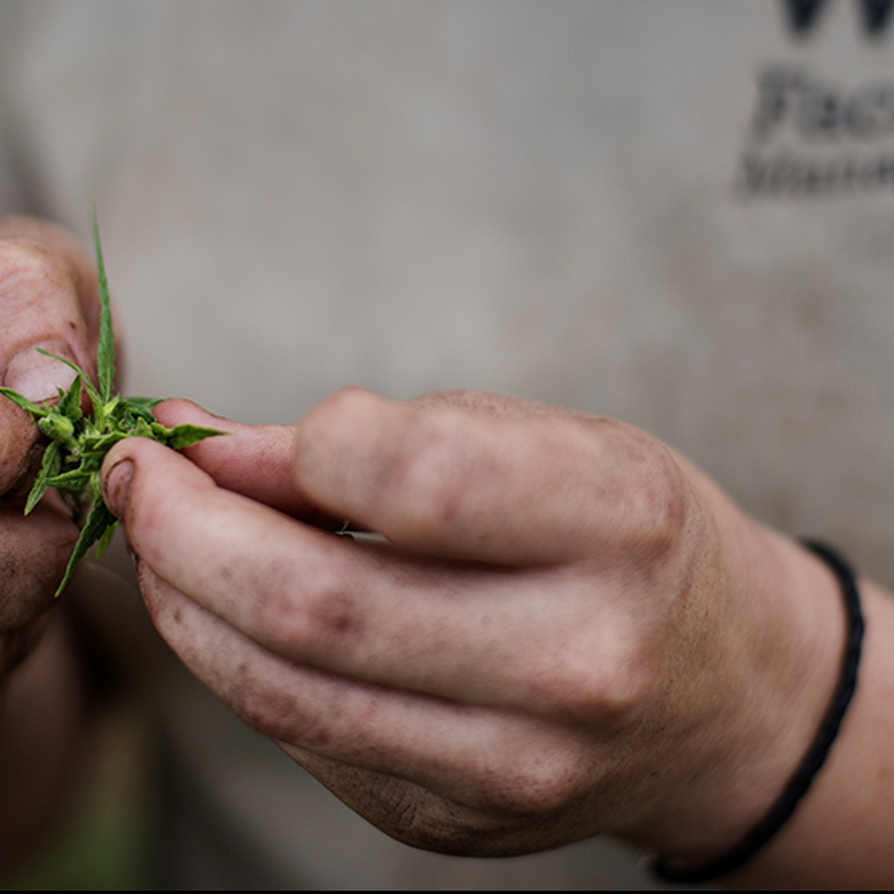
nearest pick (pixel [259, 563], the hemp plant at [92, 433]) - pixel [259, 563]
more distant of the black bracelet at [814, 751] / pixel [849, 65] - pixel [849, 65]
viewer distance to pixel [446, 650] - 14.1 cm
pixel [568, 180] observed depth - 25.4 cm
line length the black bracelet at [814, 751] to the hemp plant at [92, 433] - 14.1 cm
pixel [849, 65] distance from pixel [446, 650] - 16.4 cm
